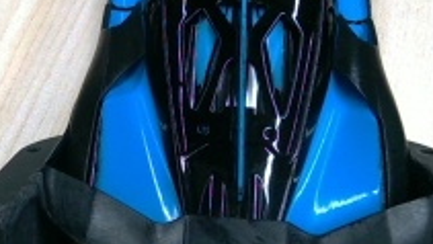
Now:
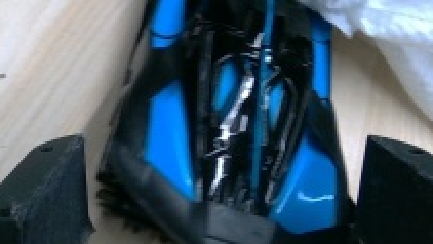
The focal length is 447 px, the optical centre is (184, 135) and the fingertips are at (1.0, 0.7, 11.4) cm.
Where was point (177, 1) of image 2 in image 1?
out of view
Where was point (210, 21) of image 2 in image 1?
out of view
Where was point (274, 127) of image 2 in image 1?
[280, 85]
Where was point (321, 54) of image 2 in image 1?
out of view
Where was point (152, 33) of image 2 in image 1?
[111, 8]
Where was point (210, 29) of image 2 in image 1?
out of view
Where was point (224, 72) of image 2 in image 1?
[199, 32]
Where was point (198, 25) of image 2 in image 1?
out of view
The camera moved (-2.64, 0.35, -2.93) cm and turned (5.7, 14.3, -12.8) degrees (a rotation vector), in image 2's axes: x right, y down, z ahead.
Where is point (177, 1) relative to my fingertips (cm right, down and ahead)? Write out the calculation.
Match in image 1: out of view, so can't triangulate
Depth ~ 13.6 cm
Right of the camera = (x - centre x) * depth / focal length = (177 - 184) * 13.6 / 447 = -0.2 cm
Down from the camera = (y - centre y) * depth / focal length = (1 - 135) * 13.6 / 447 = -4.1 cm
From the fingertips = (right, down, depth) - fingertips = (-0.2, -4.1, 13.6) - (1.0, 0.7, 11.4) = (-1.2, -4.8, 2.2) cm
Between the fingers? no
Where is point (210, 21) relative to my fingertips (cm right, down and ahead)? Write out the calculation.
Match in image 1: out of view, so can't triangulate
Depth ~ 13.1 cm
Right of the camera = (x - centre x) * depth / focal length = (210 - 184) * 13.1 / 447 = 0.8 cm
Down from the camera = (y - centre y) * depth / focal length = (21 - 135) * 13.1 / 447 = -3.3 cm
From the fingertips = (right, down, depth) - fingertips = (0.8, -3.3, 13.1) - (1.0, 0.7, 11.4) = (-0.2, -4.0, 1.7) cm
Between the fingers? no
